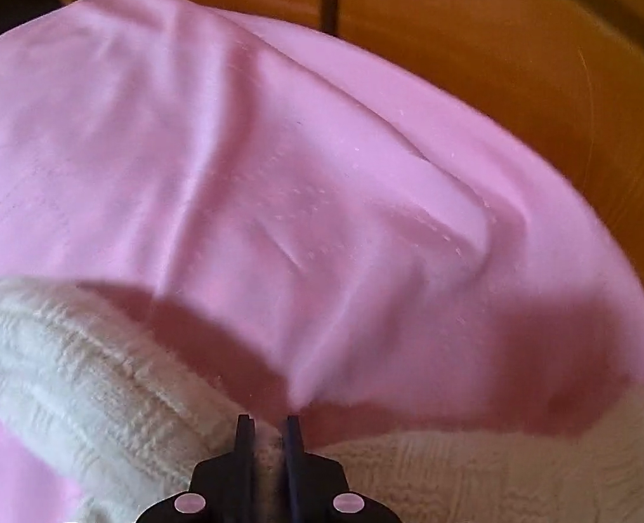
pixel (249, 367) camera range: 14.6 centimetres
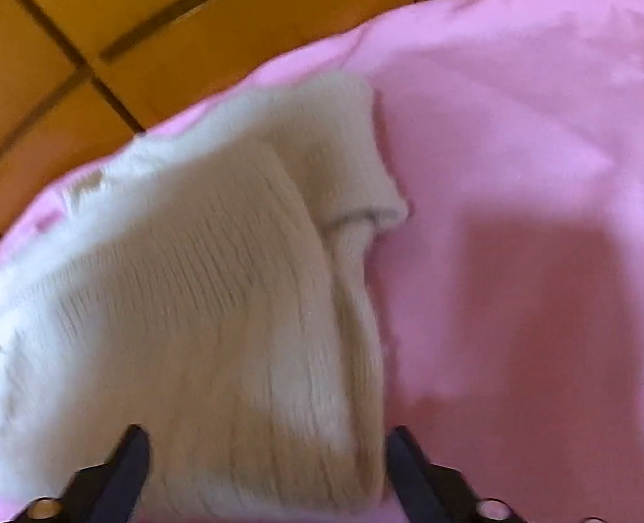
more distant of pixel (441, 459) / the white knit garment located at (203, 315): the white knit garment located at (203, 315)
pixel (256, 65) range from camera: 41.7 centimetres
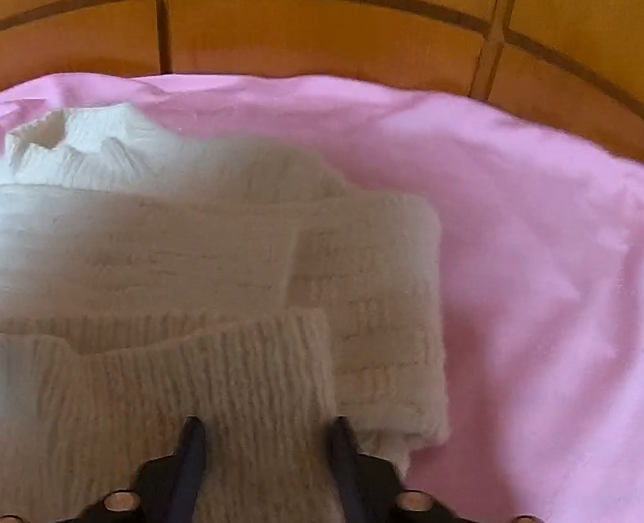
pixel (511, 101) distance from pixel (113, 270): 46.5 centimetres
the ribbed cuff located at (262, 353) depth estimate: 12.2 centimetres
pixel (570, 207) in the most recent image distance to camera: 32.5 centimetres
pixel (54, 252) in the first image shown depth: 16.2 centimetres
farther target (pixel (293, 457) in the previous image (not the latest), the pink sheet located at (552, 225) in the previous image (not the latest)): the pink sheet located at (552, 225) in the previous image (not the latest)
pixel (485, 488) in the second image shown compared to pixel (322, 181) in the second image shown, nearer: pixel (485, 488) in the second image shown
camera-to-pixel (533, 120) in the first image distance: 23.6 centimetres
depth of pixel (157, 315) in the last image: 14.1 centimetres
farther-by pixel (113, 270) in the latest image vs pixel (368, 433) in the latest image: 3.6 centimetres
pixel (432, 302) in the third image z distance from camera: 16.5 centimetres
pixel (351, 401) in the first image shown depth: 14.5 centimetres
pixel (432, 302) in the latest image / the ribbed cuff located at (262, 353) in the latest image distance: 8.0 centimetres
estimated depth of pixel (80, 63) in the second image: 37.9 centimetres
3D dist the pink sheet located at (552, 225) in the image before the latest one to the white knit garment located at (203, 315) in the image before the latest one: 18.7 centimetres
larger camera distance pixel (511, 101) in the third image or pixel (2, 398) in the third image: pixel (511, 101) in the third image
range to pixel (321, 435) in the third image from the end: 13.7 centimetres
